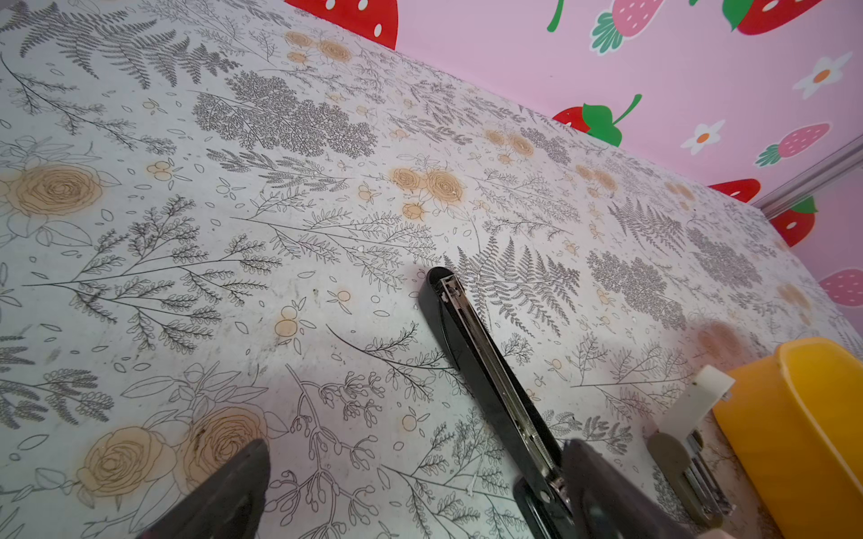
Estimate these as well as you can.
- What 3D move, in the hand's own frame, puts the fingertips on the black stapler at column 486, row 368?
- 44 millimetres to the right; 45 millimetres down; 87 millimetres forward
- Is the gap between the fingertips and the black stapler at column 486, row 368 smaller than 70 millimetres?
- No
